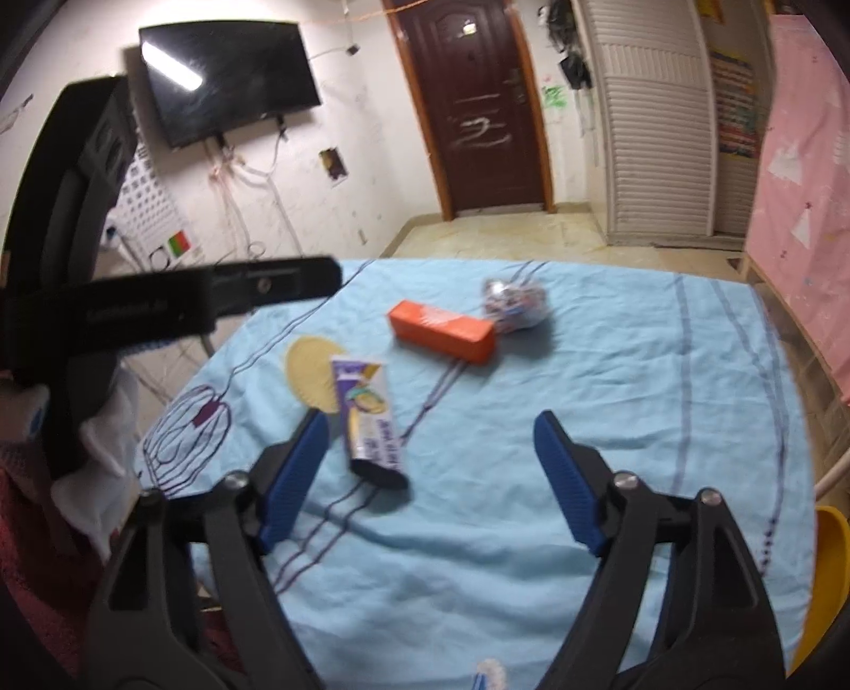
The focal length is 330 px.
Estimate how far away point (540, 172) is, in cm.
213.8
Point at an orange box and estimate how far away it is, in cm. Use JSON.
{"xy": [461, 336], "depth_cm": 23.2}
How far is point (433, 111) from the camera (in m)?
2.027
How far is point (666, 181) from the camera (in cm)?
135.6
